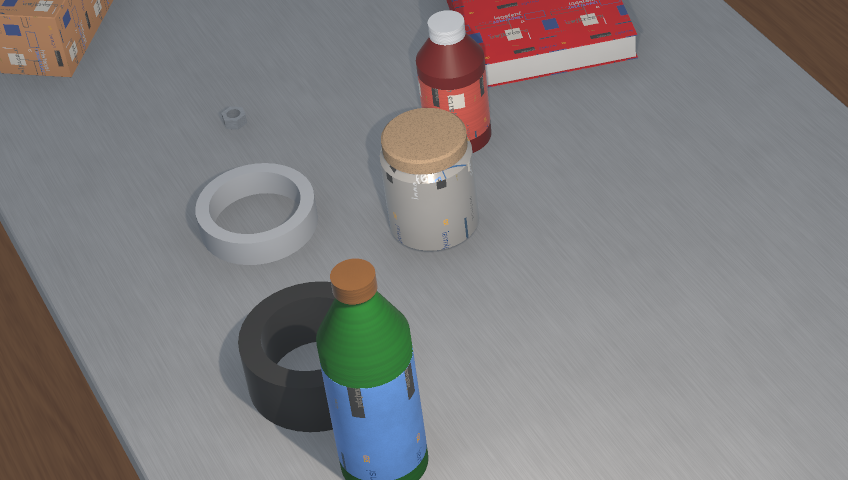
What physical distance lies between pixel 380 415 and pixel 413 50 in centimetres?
52.2

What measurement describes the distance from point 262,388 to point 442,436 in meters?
0.14

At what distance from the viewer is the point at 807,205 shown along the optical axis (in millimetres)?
1527

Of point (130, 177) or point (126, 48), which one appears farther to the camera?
point (126, 48)

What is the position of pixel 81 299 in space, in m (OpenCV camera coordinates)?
(-0.276, 0.048, 1.529)

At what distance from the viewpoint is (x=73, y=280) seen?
60.89 inches

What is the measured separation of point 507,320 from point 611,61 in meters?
0.33

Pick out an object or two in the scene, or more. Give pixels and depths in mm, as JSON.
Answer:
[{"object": "jar", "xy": [429, 179], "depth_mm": 1473}]

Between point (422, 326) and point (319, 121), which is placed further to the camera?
point (319, 121)

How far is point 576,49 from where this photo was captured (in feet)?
5.48

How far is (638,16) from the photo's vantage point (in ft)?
5.68

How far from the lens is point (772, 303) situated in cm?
145.1

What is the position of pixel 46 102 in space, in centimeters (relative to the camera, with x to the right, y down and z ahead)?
(-34.2, -12.5, 172.4)

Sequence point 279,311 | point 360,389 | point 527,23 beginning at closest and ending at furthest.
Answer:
point 360,389 → point 279,311 → point 527,23

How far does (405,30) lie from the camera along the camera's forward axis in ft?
5.74

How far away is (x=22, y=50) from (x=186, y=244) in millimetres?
300

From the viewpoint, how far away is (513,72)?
1.67 metres

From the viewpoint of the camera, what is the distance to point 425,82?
5.154 ft
